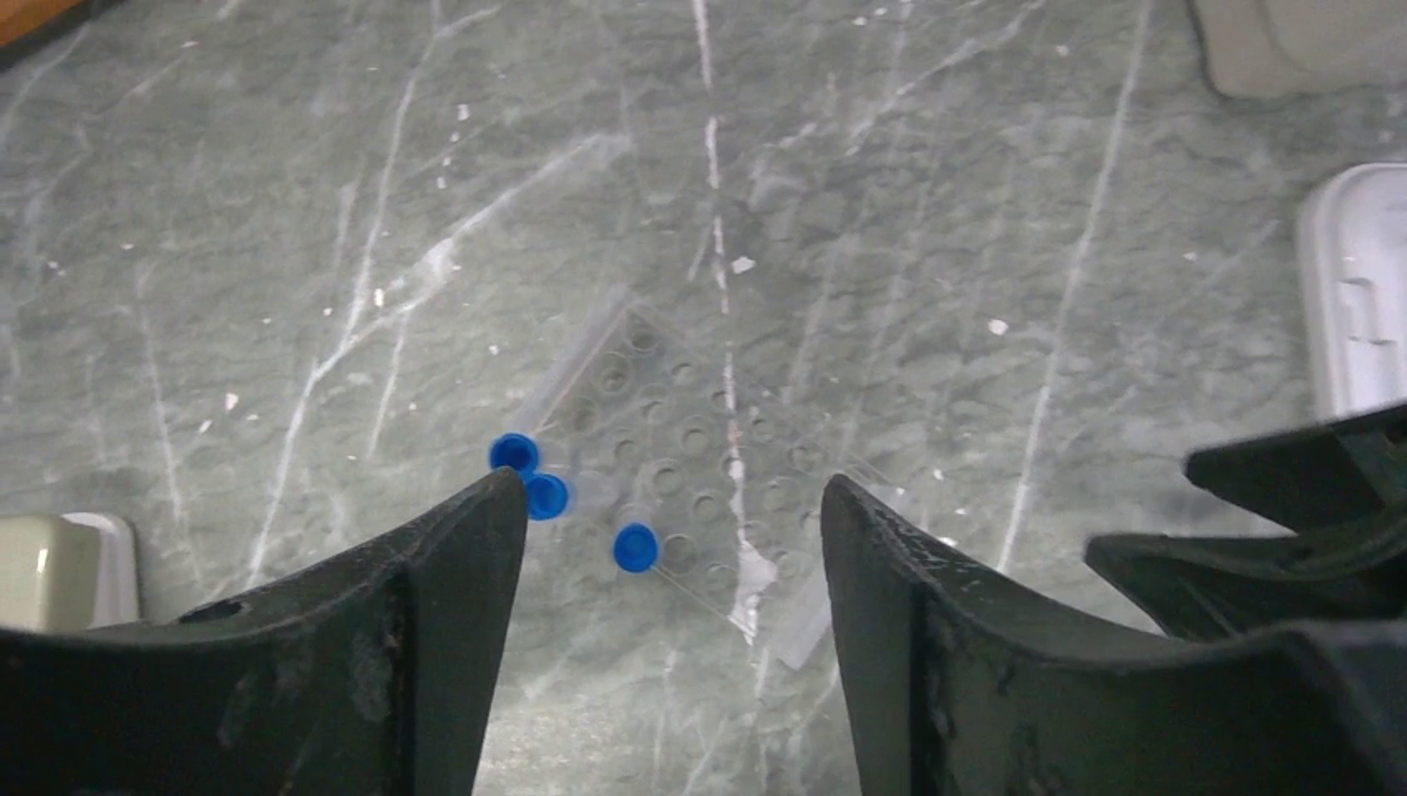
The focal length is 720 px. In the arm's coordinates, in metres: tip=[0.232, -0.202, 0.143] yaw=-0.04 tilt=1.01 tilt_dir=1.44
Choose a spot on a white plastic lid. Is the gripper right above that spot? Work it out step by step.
White plastic lid: pixel (1356, 206)
Going straight down, the gripper lands at: (640, 487)
Offset right in the image ≈ 0.309 m
Offset up in the image ≈ 0.124 m
Image right, in the arm's axes = (cos(yaw), sin(yaw)) = (cos(-0.04), sin(-0.04)) = (0.999, -0.040)
Image up, in the arm's axes = (-sin(yaw), cos(yaw)) = (0.040, 0.999)
Move = offset right × image right + offset up × image up = 0.309 × (0.999, -0.040) + 0.124 × (0.040, 0.999) = (0.314, 0.112) m
Goal = tip + move = (0.232, -0.202) + (0.314, 0.112) = (0.546, -0.090) m
Distance to move = √(0.314² + 0.112²) = 0.333 m
Lined up (within 0.02 m)? 0.333 ≥ 0.02, so no
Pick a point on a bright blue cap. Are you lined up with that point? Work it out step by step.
Bright blue cap: pixel (515, 448)
Going straight down, the gripper lands at: (640, 487)
Offset right in the image ≈ -0.039 m
Offset up in the image ≈ 0.010 m
Image right, in the arm's axes = (cos(yaw), sin(yaw)) = (cos(-0.04), sin(-0.04)) = (0.999, -0.040)
Image up, in the arm's axes = (-sin(yaw), cos(yaw)) = (0.040, 0.999)
Move = offset right × image right + offset up × image up = -0.039 × (0.999, -0.040) + 0.010 × (0.040, 0.999) = (-0.039, 0.012) m
Goal = tip + move = (0.232, -0.202) + (-0.039, 0.012) = (0.193, -0.190) m
Distance to move = √((-0.039)² + 0.012²) = 0.041 m
Lined up (within 0.02 m)? 0.041 ≥ 0.02, so no
